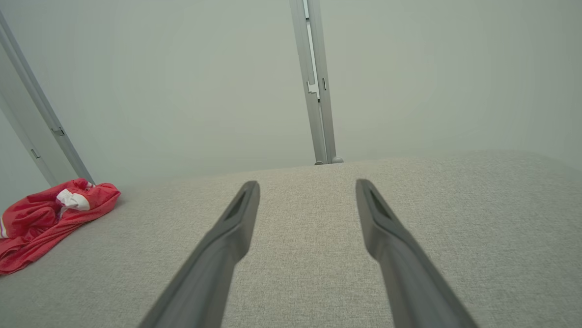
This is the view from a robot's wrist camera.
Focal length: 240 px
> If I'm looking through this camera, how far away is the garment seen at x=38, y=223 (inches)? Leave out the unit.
16.4
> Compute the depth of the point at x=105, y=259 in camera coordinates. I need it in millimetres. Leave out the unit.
343
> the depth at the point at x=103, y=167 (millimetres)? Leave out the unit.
1003
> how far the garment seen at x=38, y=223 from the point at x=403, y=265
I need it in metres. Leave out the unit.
0.595
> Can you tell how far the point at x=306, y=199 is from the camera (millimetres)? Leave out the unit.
379
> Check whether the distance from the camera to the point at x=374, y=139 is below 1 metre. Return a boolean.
true
